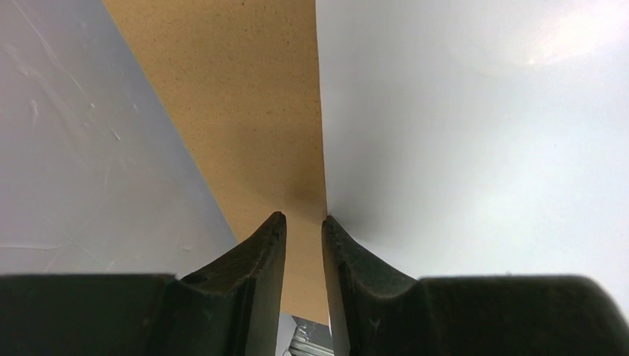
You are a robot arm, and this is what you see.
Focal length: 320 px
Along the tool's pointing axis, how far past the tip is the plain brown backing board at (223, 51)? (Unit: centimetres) 1.7
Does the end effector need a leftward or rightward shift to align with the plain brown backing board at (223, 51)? left
